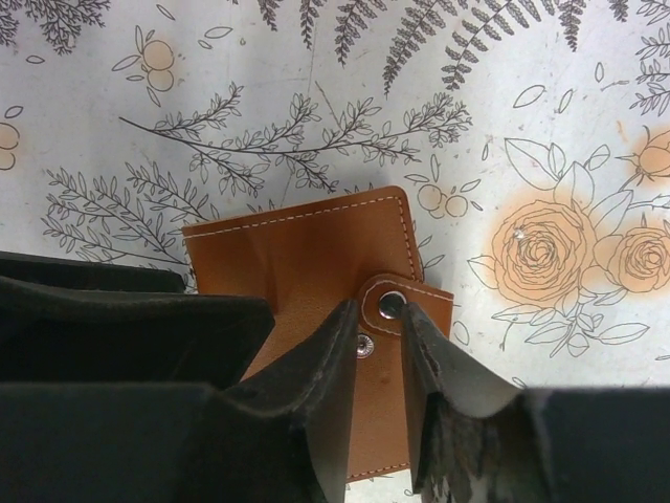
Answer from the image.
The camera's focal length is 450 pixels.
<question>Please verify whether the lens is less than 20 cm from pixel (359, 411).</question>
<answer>yes</answer>
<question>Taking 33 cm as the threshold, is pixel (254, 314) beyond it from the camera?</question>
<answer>no</answer>
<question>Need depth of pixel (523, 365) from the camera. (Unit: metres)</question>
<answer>about 0.174 m</answer>
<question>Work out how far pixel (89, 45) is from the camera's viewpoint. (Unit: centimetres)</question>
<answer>about 16.1 cm</answer>
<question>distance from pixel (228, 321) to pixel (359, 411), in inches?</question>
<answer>about 2.6 in</answer>
